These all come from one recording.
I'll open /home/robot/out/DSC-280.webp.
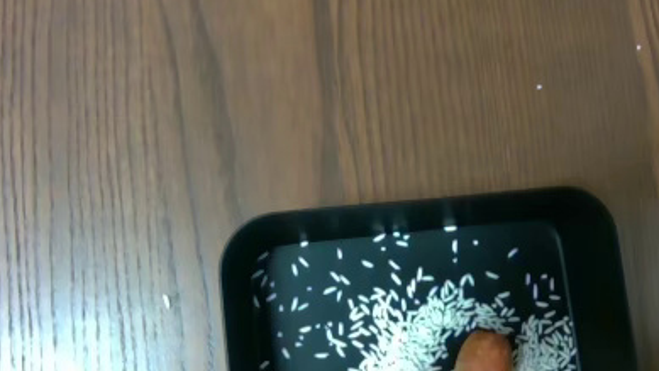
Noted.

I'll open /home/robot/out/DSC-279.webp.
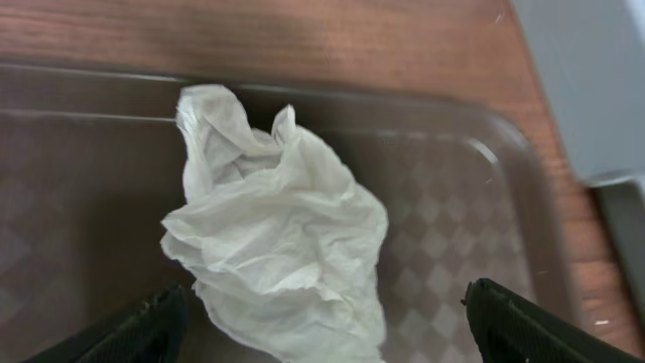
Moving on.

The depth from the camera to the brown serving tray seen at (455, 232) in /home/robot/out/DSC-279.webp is 171 mm.
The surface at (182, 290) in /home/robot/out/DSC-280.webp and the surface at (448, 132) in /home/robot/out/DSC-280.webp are 161 mm apart.
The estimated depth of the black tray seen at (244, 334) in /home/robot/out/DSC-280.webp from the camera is 259 mm.
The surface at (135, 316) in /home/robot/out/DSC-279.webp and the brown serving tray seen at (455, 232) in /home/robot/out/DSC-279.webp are 147 mm apart.
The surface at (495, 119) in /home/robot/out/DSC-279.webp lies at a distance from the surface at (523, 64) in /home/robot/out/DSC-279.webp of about 77 mm.
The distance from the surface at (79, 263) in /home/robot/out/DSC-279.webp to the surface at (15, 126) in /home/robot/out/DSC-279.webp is 57 mm.
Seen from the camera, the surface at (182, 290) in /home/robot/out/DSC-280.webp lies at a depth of 276 mm.
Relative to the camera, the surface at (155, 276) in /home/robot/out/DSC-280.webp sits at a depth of 277 mm.
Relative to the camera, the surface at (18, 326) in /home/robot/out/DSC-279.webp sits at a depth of 107 mm.
